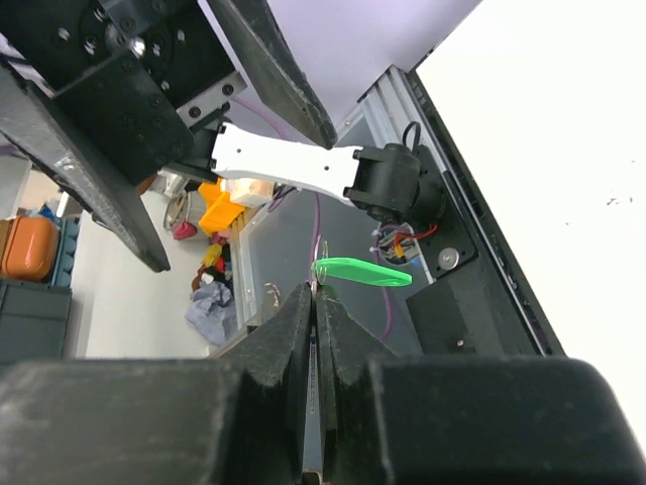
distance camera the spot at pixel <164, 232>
roughly 111.0 inches
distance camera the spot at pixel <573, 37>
roughly 18.2 inches
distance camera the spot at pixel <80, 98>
roughly 6.4 inches
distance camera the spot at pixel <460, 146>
roughly 21.8 inches
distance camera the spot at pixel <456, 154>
roughly 21.9 inches
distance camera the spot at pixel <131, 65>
roughly 6.5 inches
